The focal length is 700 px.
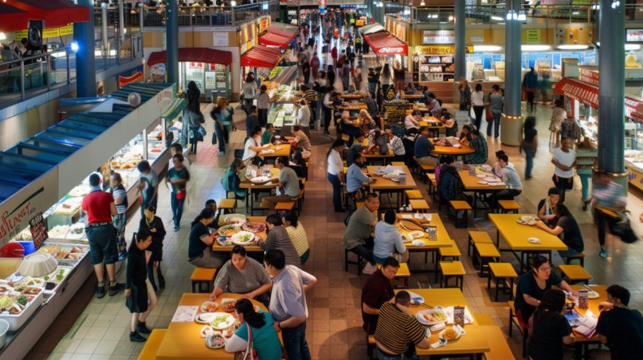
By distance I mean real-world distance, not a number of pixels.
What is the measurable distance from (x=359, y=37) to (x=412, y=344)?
50.5 m

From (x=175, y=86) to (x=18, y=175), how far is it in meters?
9.32

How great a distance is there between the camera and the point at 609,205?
12189mm

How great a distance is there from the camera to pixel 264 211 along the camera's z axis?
13961 millimetres

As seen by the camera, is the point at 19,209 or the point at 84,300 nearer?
the point at 19,209

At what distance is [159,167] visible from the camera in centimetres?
1651

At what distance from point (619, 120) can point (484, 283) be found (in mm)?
4747

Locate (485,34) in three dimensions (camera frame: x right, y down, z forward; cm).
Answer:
(658, -586, 2818)

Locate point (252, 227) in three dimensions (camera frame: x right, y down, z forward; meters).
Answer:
(-1.02, 0.70, 10.36)

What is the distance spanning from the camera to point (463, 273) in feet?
31.6

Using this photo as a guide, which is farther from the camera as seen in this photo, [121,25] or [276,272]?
[121,25]

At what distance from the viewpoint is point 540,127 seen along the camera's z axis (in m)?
22.8

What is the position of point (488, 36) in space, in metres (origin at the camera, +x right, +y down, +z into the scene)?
(6.71, -5.77, 28.18)

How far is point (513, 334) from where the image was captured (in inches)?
351

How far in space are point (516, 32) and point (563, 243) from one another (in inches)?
434

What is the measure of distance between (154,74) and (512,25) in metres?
12.6

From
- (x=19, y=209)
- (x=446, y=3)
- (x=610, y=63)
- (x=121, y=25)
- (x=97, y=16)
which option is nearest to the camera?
(x=19, y=209)

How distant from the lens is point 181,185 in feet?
40.8

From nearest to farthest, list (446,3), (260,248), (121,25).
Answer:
(260,248) → (121,25) → (446,3)

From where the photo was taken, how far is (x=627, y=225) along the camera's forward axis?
38.7 ft

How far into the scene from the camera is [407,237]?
10.2 metres

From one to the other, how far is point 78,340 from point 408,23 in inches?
925
